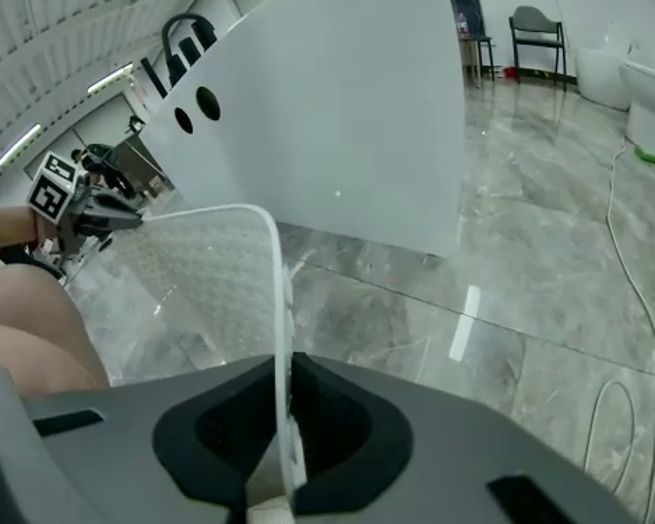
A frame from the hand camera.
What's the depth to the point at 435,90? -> 24.0 cm.
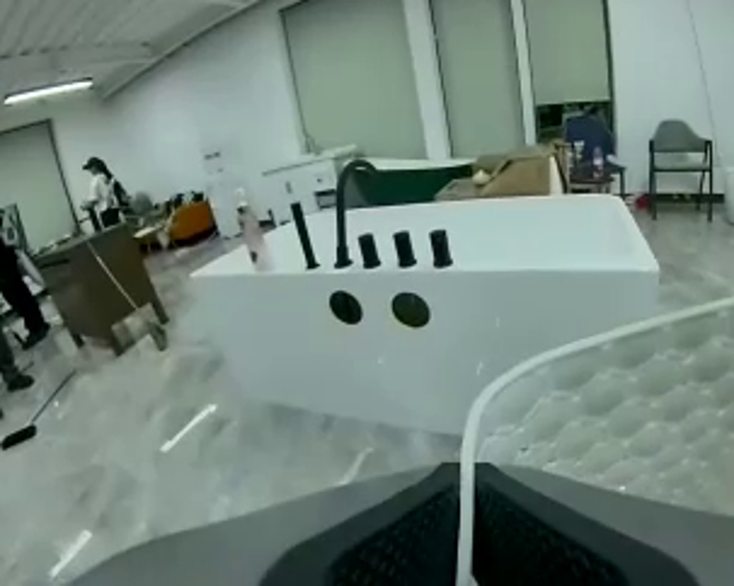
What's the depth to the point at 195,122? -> 516.3 cm.
